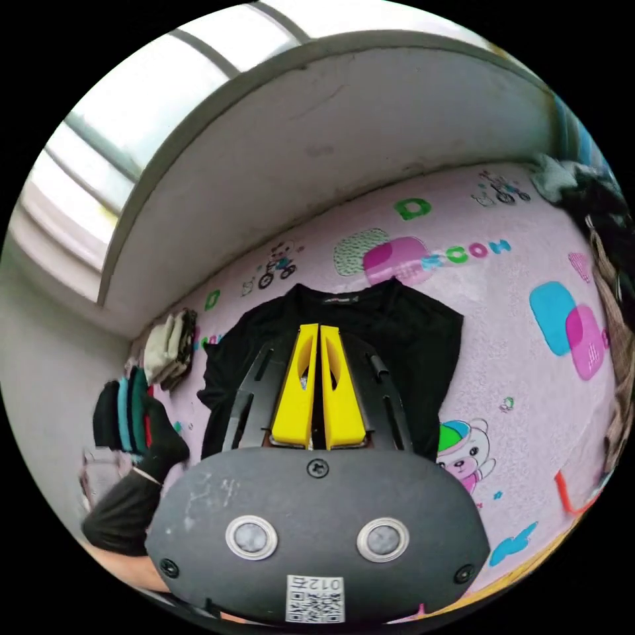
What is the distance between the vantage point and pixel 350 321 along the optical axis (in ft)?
1.16

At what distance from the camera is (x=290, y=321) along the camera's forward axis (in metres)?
0.43

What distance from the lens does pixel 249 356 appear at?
45.5 centimetres
